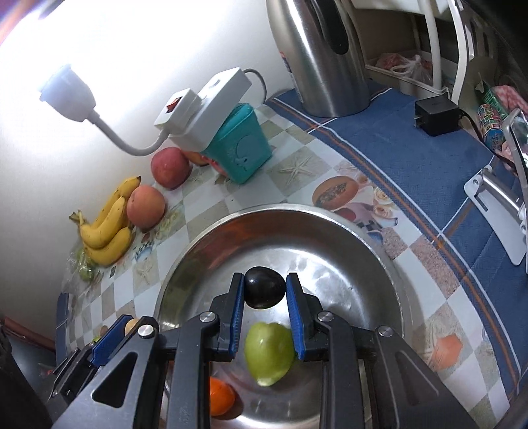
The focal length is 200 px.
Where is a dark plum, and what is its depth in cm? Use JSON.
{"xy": [265, 292], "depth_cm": 11.3}
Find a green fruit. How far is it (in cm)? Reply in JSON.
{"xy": [269, 353], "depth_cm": 12.2}
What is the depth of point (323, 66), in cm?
21.0
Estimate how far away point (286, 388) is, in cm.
13.2
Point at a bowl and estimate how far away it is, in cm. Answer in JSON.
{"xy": [205, 241], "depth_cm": 20.5}
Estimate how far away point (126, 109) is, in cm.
28.1
